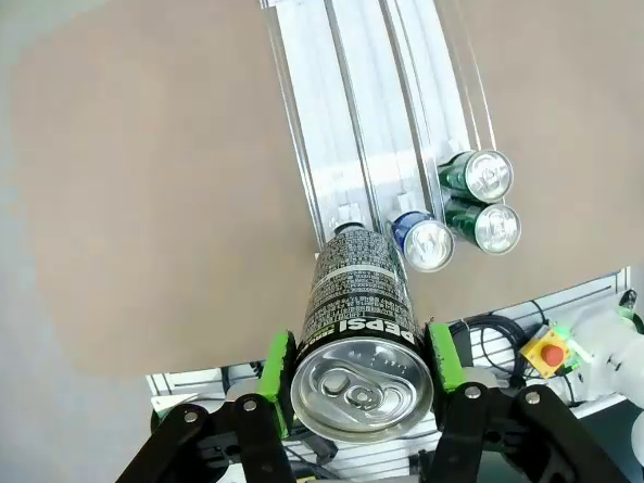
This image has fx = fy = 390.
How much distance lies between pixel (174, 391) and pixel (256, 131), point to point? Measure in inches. Approx. 22.2 inches
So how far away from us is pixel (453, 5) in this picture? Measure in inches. Approx. 18.2 inches
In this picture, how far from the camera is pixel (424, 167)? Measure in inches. Approx. 19.6 inches
